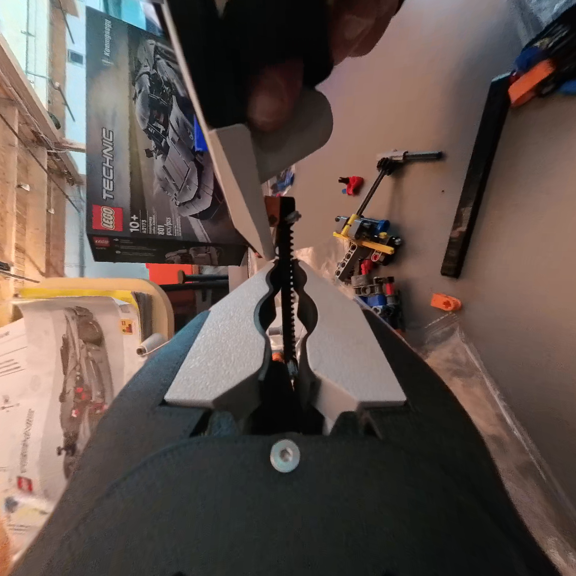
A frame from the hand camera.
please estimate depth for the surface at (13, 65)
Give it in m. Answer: around 3.46 meters
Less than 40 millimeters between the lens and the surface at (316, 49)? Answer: nope
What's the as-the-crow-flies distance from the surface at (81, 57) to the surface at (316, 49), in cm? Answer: around 801 centimeters
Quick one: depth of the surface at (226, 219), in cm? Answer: around 48 centimeters
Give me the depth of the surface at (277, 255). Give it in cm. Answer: around 13 centimeters
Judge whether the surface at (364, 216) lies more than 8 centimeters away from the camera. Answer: yep
